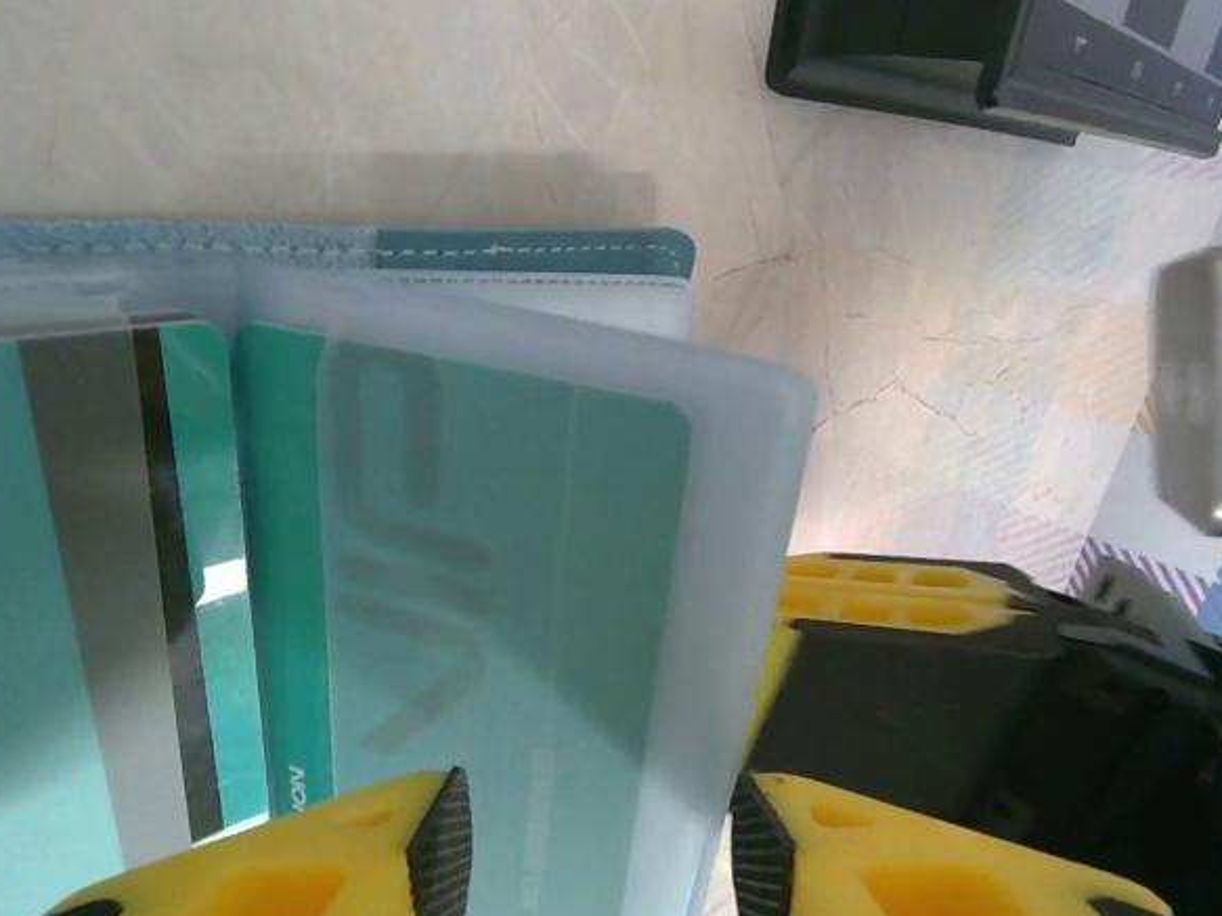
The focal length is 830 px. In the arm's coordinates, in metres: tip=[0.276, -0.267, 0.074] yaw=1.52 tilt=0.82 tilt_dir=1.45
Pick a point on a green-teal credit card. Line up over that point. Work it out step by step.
Green-teal credit card: at (483, 627)
Where the gripper would land: (550, 775)
Offset right in the image ~ 0.000 m
Offset up in the image ~ 0.017 m
Image right, in the arm's axes = (cos(yaw), sin(yaw)) = (cos(1.52), sin(1.52)) = (0.051, 0.999)
Image up, in the arm's axes = (-sin(yaw), cos(yaw)) = (-0.999, 0.051)
Move = offset right * image right + offset up * image up = 0.000 * (0.051, 0.999) + 0.017 * (-0.999, 0.051) = (-0.017, 0.001) m
Goal = tip + move = (0.276, -0.267) + (-0.017, 0.001) = (0.259, -0.266) m
Distance to move = sqrt((-0.017)**2 + 0.001**2) = 0.017 m
Lined up before moving (within 0.02 m)? 0.017 < 0.02, so yes
